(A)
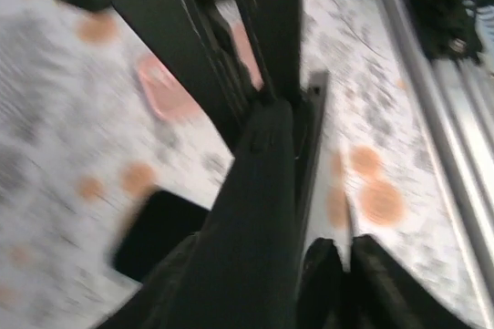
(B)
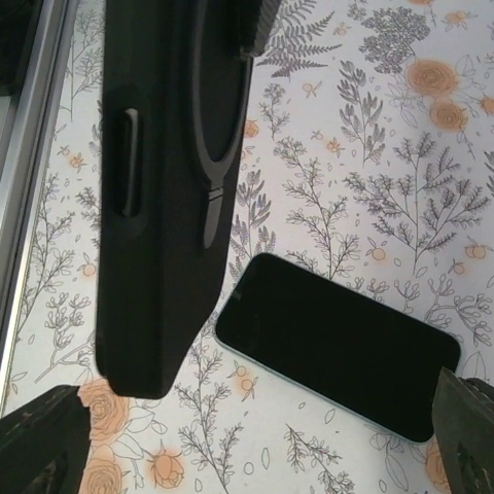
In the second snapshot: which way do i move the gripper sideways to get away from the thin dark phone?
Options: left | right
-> left
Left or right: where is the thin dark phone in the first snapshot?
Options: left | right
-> left
